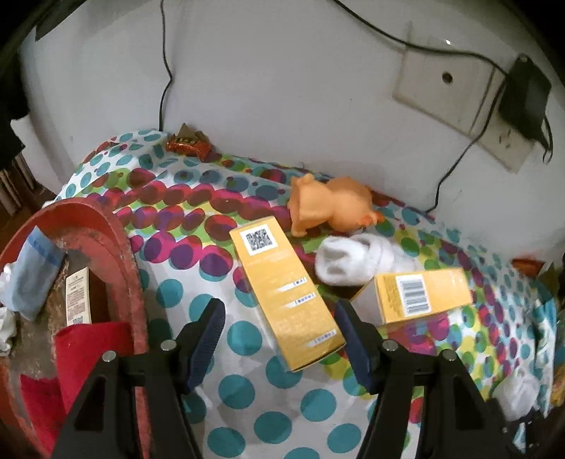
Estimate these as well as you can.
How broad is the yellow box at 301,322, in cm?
3.0cm
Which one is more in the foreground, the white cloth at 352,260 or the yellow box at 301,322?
The yellow box
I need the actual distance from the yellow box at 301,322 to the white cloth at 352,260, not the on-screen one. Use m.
0.056m
